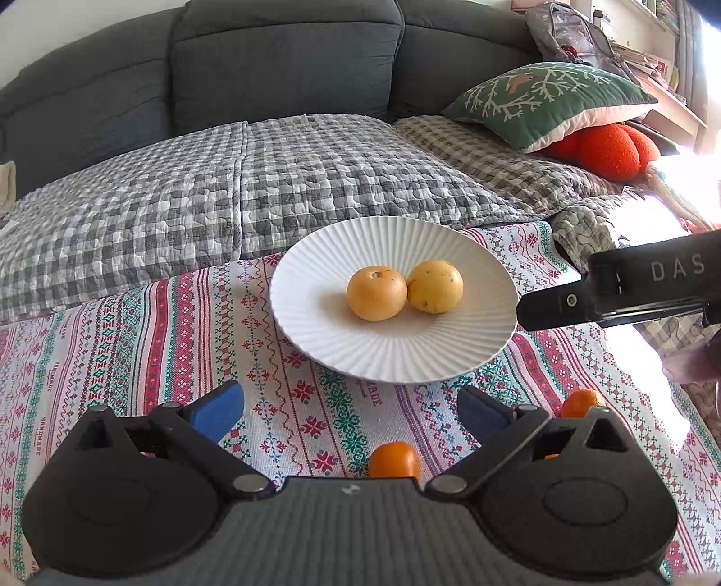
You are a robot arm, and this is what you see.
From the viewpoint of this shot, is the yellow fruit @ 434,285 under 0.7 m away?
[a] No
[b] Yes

b

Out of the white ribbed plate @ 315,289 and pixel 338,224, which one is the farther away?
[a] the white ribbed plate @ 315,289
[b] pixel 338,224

b

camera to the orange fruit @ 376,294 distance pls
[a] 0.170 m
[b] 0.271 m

b

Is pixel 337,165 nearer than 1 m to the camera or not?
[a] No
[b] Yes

b

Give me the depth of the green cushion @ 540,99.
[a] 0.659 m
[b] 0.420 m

b

